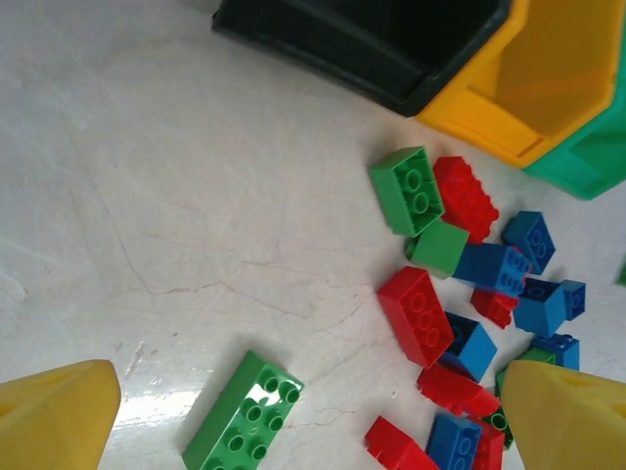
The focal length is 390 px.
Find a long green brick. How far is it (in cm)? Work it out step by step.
Location: (243, 411)
Edges: (213, 405), (271, 442)
Size in the image = sqrt((271 - 213)^2 + (442 - 405)^2) = 69 px
Actual size ≈ 3.6 cm
Depth = focal length * actual size / size in the image = 390 * 3.6 / 69 = 20.3 cm
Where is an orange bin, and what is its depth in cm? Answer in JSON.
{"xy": [549, 70], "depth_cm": 27.4}
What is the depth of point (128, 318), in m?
0.18
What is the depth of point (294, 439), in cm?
23.6
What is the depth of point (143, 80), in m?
0.17
